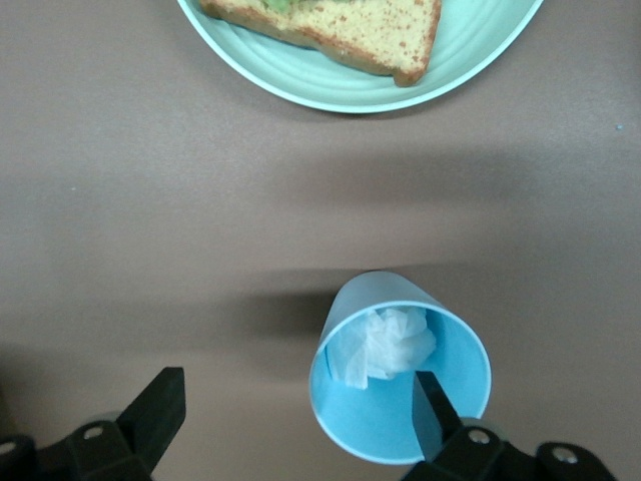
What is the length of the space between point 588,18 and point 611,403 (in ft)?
0.772

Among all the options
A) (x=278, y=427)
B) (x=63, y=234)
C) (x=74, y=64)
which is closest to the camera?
(x=74, y=64)

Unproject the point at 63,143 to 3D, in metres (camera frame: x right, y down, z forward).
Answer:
(-0.152, -0.059, 0.225)

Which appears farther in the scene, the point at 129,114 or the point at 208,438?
the point at 208,438

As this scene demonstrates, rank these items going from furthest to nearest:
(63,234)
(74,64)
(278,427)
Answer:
(278,427) → (63,234) → (74,64)

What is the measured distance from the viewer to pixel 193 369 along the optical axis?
0.834ft

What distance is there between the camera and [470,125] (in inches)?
8.65

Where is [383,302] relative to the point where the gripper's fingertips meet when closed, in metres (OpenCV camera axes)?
(0.036, -0.038, 0.001)

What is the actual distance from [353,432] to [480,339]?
4.39 inches

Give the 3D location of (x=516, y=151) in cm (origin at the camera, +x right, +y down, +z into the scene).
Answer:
(11.1, -5.4, 22.2)

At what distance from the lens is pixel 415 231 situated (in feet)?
0.763

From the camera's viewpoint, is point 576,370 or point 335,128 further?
point 576,370

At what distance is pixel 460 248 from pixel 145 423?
0.187m

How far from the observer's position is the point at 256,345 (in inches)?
9.83

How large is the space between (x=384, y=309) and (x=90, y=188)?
18.6 centimetres

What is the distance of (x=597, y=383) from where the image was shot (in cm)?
25.1

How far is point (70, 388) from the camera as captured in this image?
0.259 meters

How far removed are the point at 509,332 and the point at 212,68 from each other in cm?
23.8

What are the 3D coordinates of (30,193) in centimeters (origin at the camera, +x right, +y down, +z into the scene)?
(-17.7, -3.1, 23.2)

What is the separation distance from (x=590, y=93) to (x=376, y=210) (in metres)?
0.135

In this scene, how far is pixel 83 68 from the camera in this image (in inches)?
8.52

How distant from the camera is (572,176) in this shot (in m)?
0.224

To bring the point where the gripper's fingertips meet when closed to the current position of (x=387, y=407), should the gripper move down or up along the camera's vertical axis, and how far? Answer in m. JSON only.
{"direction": "down", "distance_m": 0.022}

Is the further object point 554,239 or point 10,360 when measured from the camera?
point 10,360

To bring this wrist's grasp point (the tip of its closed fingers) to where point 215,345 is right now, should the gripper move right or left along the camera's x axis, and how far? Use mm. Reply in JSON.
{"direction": "left", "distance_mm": 59}

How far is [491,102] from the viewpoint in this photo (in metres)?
0.217

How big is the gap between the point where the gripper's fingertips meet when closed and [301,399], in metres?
0.101
